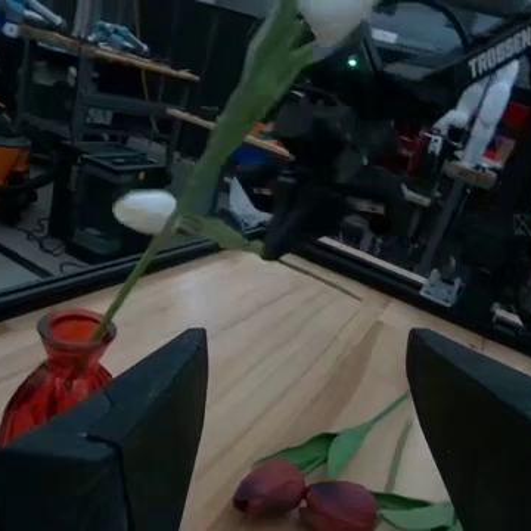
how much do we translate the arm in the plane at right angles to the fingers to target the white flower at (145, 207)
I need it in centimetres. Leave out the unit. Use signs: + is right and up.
-6.8, 0.7

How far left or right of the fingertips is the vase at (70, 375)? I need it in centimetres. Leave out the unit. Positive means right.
-10.7

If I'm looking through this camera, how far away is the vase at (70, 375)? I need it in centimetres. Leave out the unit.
23.3

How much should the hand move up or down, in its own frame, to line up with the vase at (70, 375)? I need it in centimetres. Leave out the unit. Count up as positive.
-7.2

